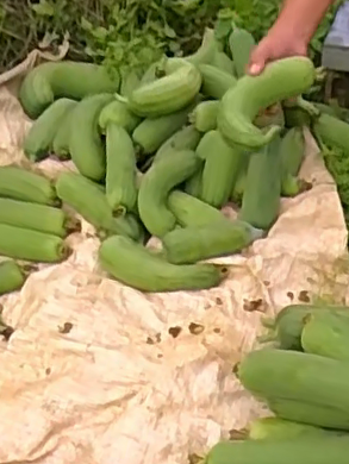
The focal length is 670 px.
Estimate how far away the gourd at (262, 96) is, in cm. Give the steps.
Endpoints: (302, 56), (235, 145)
True span ~ 14.7 cm
Apparent span = sqrt((302 - 235)**2 + (145 - 56)**2) = 111 px
Depth = focal length * true span / apparent span = 670 * 14.7 / 111 = 88.7 cm
